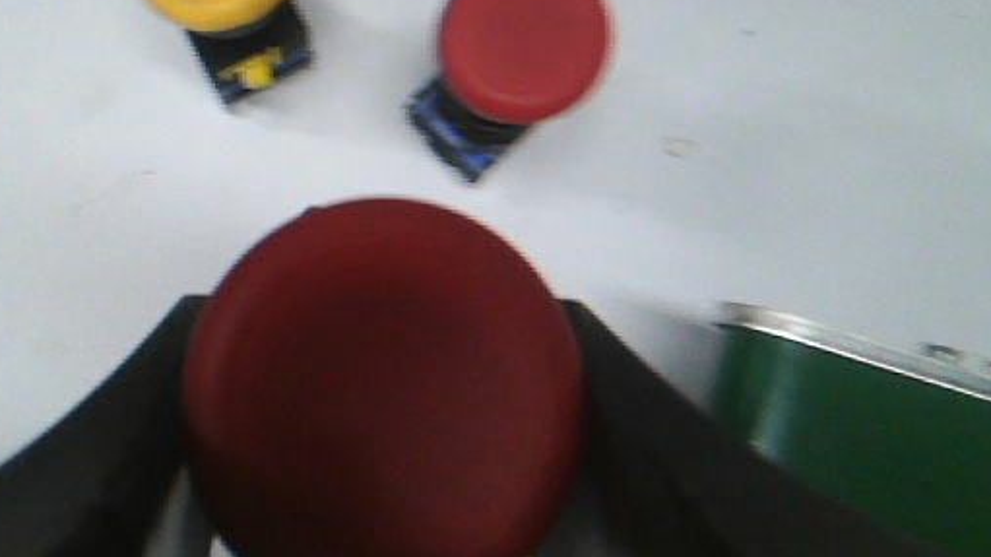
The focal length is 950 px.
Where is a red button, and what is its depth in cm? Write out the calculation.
Location: (384, 365)
Opposite edges: (185, 409), (580, 409)
Span in pixels = 580 - 185 = 395 px
Real span ≈ 3.9 cm
Distance = focal length · real span / span in pixels = 950 · 3.9 / 395 = 9.4 cm
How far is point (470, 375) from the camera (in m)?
0.094
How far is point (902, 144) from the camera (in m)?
0.274
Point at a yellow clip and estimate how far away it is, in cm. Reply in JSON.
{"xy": [255, 70], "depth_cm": 24.2}
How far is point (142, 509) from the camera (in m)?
0.083
